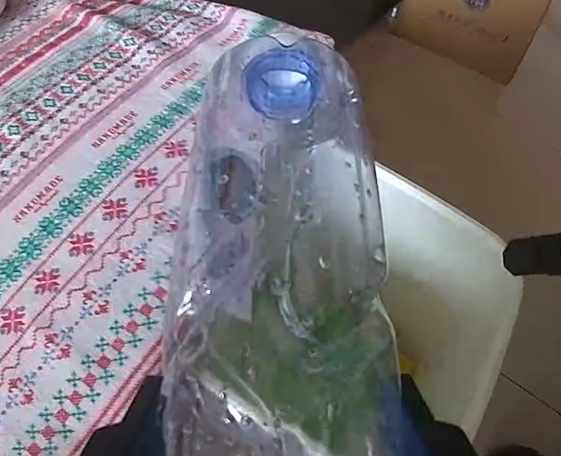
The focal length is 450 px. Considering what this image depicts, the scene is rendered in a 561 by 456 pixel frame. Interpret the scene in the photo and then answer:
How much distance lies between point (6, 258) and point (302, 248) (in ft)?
0.660

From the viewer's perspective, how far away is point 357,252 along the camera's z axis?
103 millimetres

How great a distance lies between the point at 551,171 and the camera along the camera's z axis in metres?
0.841

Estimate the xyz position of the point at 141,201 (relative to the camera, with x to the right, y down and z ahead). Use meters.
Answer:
(-0.080, -0.016, 0.251)

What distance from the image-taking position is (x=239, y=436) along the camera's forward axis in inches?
2.92

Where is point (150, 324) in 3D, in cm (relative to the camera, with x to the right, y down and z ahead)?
(-6.3, 4.6, 20.8)

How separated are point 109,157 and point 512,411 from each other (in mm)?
576

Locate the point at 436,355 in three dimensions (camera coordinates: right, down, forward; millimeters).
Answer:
(152, 120, 405)

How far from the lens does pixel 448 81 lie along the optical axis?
0.964 meters

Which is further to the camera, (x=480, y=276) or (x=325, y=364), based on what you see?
(x=480, y=276)

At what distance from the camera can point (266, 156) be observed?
4.44 inches

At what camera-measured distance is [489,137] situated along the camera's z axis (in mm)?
864

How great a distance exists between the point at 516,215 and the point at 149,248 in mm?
711

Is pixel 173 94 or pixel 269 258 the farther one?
pixel 173 94

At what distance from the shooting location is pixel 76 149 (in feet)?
0.891

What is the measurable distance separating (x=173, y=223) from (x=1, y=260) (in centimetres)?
10.3

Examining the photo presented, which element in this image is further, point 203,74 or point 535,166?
point 535,166

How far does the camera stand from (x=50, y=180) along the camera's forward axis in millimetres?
255

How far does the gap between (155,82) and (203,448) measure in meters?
0.295

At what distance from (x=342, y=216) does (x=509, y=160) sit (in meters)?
0.865

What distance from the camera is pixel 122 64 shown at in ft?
1.073

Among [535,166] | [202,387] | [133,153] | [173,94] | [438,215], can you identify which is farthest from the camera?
[535,166]

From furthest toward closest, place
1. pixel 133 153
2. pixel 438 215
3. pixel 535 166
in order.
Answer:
1. pixel 535 166
2. pixel 438 215
3. pixel 133 153
